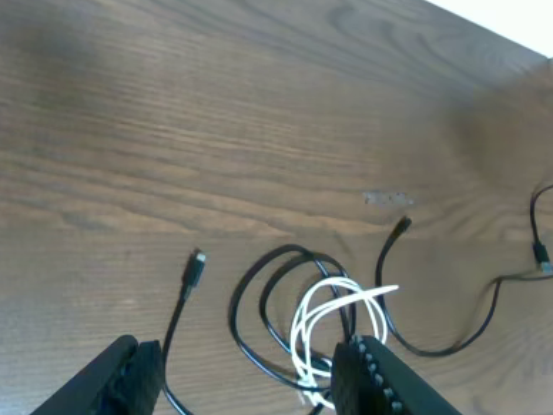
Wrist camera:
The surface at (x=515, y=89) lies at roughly 77.6 cm from the camera.
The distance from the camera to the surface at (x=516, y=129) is 74.8 cm.
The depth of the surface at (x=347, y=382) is 7.5 cm.
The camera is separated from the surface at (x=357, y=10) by 57.3 cm.
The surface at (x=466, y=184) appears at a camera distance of 62.9 cm.
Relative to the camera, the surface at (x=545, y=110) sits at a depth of 82.1 cm.
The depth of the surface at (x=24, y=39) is 32.9 cm.
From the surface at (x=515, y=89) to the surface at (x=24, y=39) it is 73.3 cm.
